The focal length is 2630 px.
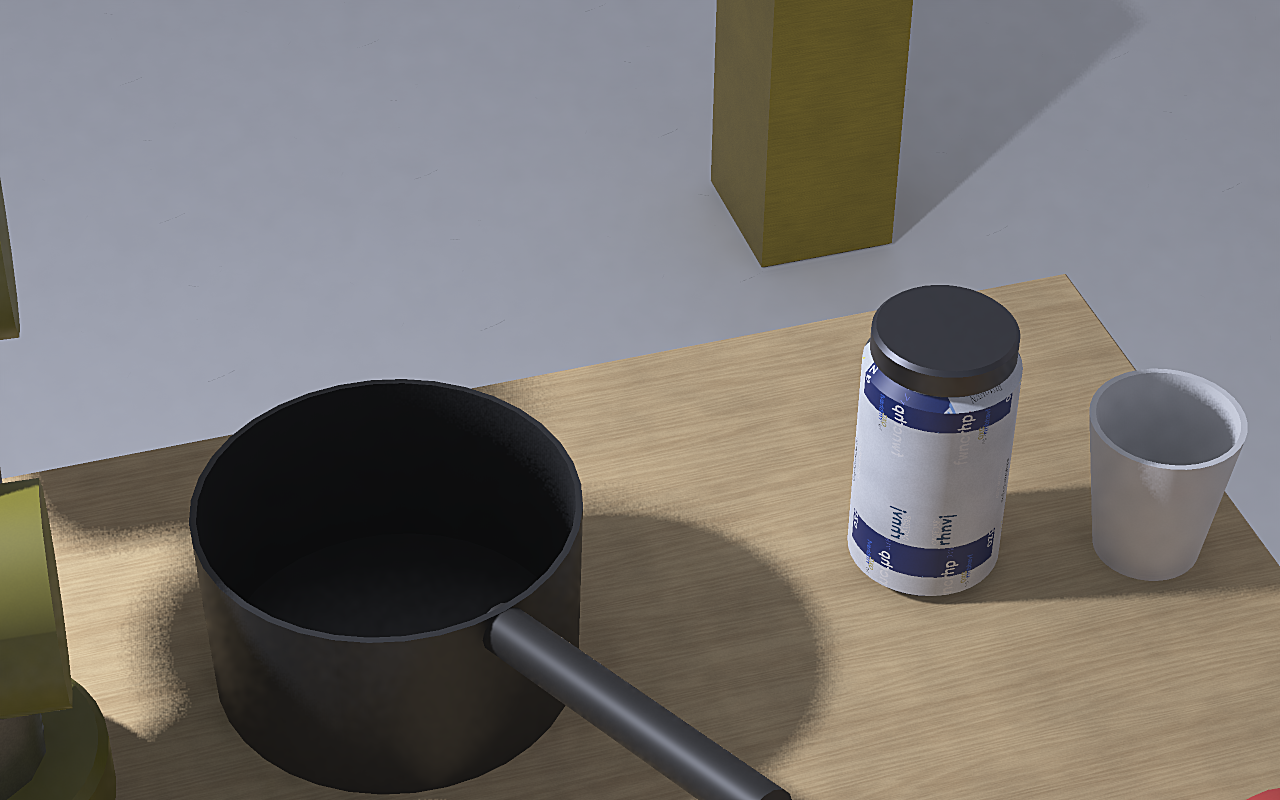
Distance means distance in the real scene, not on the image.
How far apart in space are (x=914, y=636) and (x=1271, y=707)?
0.163 m

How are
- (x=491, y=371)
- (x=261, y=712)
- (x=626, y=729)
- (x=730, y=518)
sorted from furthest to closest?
(x=491, y=371) > (x=730, y=518) > (x=261, y=712) > (x=626, y=729)

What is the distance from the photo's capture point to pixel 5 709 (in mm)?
1036

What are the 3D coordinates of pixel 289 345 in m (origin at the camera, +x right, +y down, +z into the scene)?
(-0.339, -0.053, 2.542)

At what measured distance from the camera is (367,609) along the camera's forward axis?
1.217 meters

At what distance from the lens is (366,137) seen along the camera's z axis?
2817 millimetres

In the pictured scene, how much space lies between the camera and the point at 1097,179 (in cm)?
277.0

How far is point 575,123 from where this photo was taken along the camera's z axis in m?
2.841

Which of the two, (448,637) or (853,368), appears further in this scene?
(853,368)

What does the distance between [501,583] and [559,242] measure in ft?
4.805

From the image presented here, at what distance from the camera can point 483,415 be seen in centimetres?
120.0

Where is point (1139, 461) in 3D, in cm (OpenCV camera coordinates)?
(22.6, 2.8, 118.7)

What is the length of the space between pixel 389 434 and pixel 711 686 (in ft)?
0.622

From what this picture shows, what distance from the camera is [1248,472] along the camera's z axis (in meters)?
2.412

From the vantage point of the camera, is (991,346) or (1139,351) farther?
(1139,351)

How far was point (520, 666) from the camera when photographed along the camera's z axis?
1.071 metres

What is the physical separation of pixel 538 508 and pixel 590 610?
0.056 metres

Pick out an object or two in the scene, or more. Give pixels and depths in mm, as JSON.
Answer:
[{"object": "pot", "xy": [405, 558], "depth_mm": 1243}]
